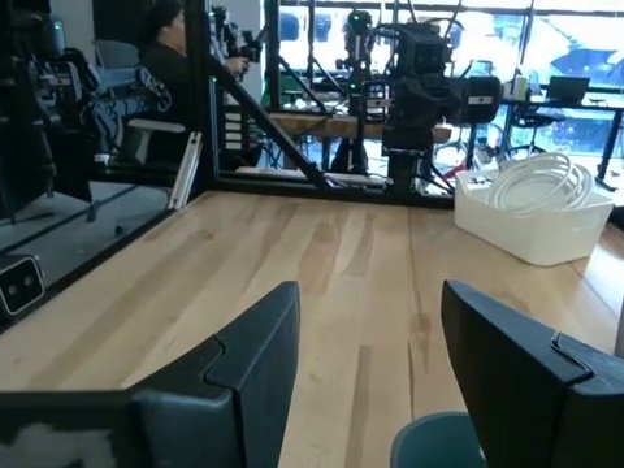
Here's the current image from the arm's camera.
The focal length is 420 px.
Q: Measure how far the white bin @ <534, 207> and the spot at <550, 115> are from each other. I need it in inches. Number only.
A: 143.0
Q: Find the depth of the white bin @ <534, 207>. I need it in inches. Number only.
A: 21.6
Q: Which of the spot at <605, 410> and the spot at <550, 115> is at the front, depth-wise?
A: spot at <605, 410>
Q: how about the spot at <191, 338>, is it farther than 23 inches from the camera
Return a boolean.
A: false
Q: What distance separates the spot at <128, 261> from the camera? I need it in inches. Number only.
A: 20.9
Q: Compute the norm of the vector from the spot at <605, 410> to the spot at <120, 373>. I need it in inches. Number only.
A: 14.3
